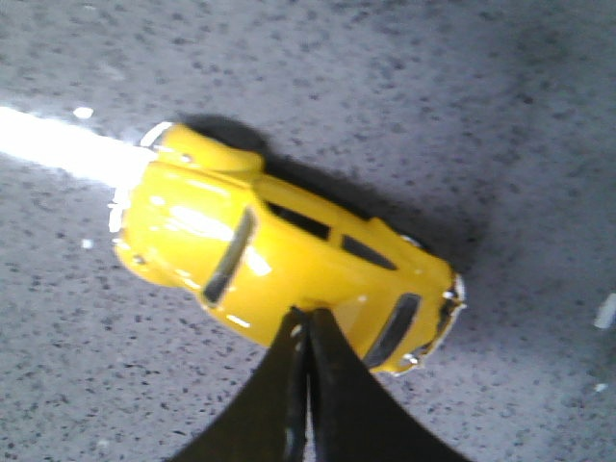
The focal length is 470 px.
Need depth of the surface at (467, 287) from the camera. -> About 16.5cm
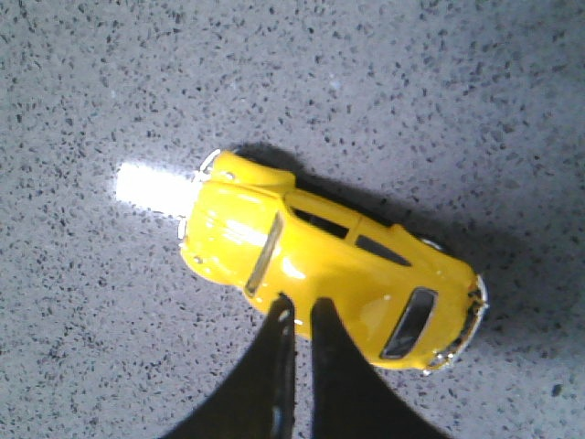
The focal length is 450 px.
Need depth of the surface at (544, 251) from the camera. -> About 15.8cm
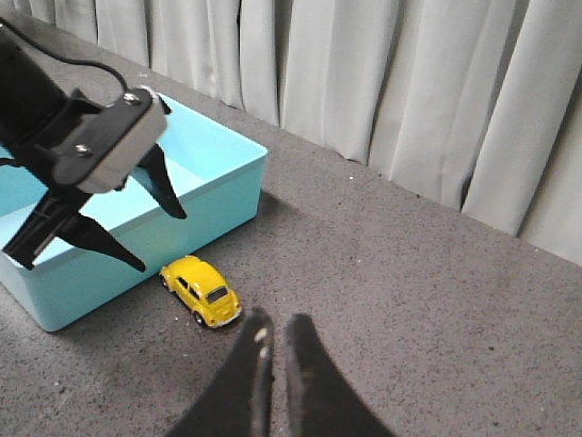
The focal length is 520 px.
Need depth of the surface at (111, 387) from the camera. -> About 48.1cm
